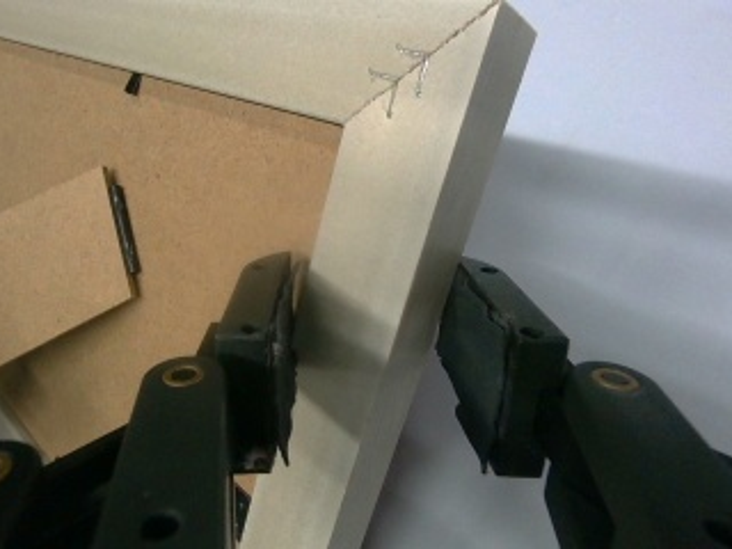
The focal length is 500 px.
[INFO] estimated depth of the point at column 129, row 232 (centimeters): 16
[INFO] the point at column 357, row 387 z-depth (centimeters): 9
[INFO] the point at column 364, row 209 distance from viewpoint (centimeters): 9
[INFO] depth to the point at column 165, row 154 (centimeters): 14
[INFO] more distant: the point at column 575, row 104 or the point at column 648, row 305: point at column 575, row 104
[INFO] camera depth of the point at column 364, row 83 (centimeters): 8
